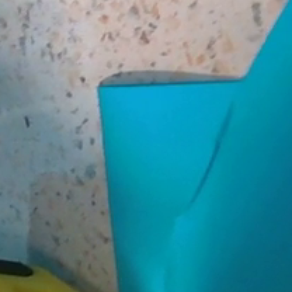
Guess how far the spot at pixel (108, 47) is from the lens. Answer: 11.8 centimeters
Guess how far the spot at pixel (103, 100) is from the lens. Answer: 12.1 centimeters
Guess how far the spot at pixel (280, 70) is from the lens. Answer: 9.0 centimeters
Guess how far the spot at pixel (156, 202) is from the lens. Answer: 11.4 centimeters
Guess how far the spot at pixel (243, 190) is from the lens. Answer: 9.6 centimeters
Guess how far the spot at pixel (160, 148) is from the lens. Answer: 11.1 centimeters
